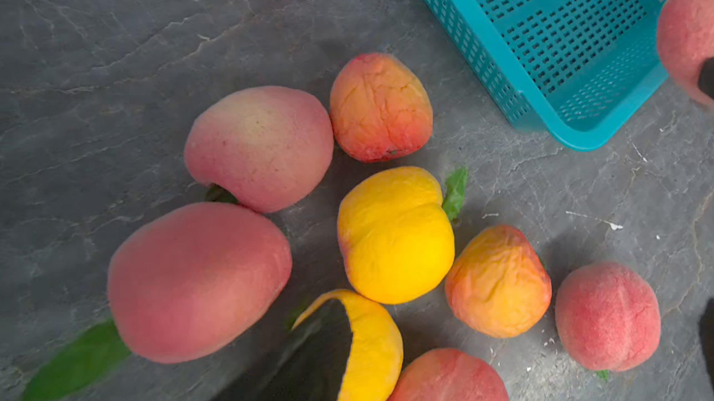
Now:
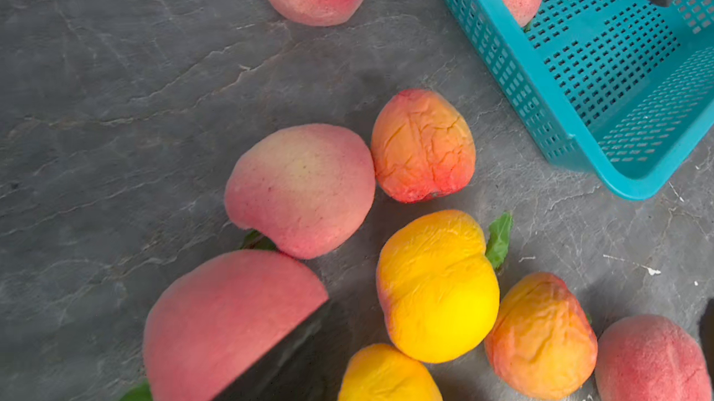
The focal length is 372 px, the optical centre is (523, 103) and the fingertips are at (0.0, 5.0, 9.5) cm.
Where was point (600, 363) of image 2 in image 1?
[557, 305]
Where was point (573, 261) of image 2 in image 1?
[536, 217]
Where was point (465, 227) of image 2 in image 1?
[419, 179]
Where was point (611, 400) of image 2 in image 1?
[568, 339]
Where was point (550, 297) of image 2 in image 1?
[504, 243]
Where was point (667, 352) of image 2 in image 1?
[618, 291]
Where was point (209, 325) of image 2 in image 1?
[169, 266]
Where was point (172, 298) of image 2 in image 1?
[134, 244]
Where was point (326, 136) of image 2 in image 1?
[281, 96]
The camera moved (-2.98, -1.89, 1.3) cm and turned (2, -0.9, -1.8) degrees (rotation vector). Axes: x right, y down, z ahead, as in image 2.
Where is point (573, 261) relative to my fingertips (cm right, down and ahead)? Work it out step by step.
In image 1: (536, 217)
Lens distortion: small
Corrected for the turn = (536, 217) rotated by (-2, 0.9, 1.8) degrees = (538, 232)
Disparity in x = 538 - 573 = -35 px
Pixels from centre = 538 - 523 = 15 px
Depth = (focal length · move right - pixels from centre · move ahead) / disparity = (372 · (-2.98) - 15 · 1.3) / (-35) = (-1108.56 - 19.5) / (-35) = -1128.06 / (-35) = 32.2 cm
Right of the camera ≈ 4.3 cm
Down from the camera ≈ 12.9 cm
Offset = (right, down, depth) - fingertips = (4.3, 12.9, 32.2) - (0.0, 5.0, 9.5) = (4.3, 7.9, 22.7) cm
Between the fingers? no
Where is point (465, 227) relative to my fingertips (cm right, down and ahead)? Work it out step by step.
In image 1: (419, 179)
Lens distortion: small
Corrected for the turn = (419, 179) rotated by (-2, 0.9, 1.8) degrees = (422, 189)
Disparity in x = 422 - 465 = -43 px
Pixels from centre = 422 - 523 = -101 px
Depth = (focal length · move right - pixels from centre · move ahead) / disparity = (372 · (-2.98) - (-101) · 1.3) / (-43) = (-1108.56 - (-131.3)) / (-43) = -977.26 / (-43) = 22.7 cm
Right of the camera ≈ -3.6 cm
Down from the camera ≈ 7.1 cm
Offset = (right, down, depth) - fingertips = (-3.6, 7.1, 22.7) - (0.0, 5.0, 9.5) = (-3.6, 2.1, 13.2) cm
Between the fingers? no
